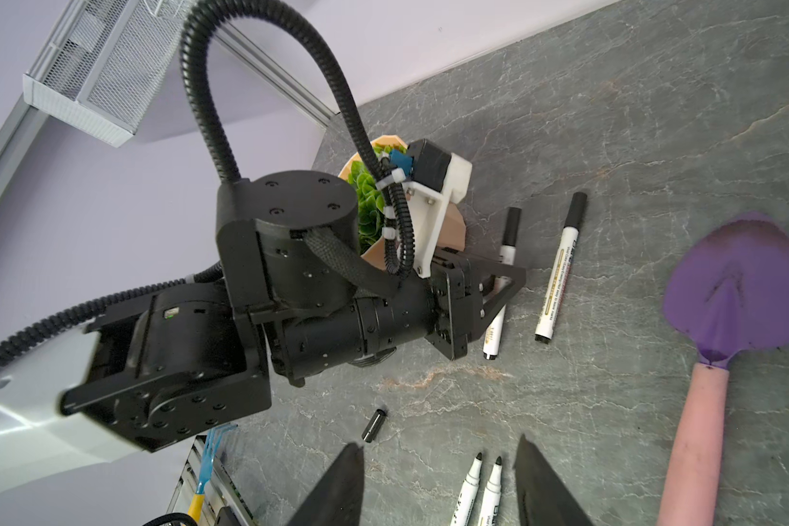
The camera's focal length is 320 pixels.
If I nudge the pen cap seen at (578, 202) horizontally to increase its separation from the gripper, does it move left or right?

Right.

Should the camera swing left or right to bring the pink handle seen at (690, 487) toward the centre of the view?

Right.

